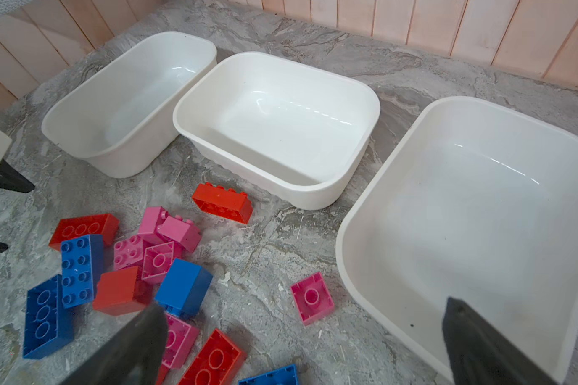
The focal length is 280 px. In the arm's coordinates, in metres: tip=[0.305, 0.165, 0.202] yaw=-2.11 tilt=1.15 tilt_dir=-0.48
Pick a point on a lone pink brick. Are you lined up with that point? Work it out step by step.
Lone pink brick: pixel (312, 298)
Going straight down, the gripper lands at: (326, 367)
Offset right in the image ≈ -0.010 m
Offset up in the image ≈ 0.050 m
Image right, in the arm's axes = (cos(yaw), sin(yaw)) = (cos(-2.11), sin(-2.11)) = (-0.513, -0.858)
Image up, in the arm's axes = (-sin(yaw), cos(yaw)) = (0.858, -0.513)
Move = offset right × image right + offset up × image up = -0.010 × (-0.513, -0.858) + 0.050 × (0.858, -0.513) = (0.048, -0.017) m
New position = tip + move = (0.305, 0.165) + (0.048, -0.017) = (0.353, 0.148) m
Distance to move = √(0.048² + (-0.017)²) = 0.051 m
Lined up (within 0.02 m)? 0.051 ≥ 0.02, so no
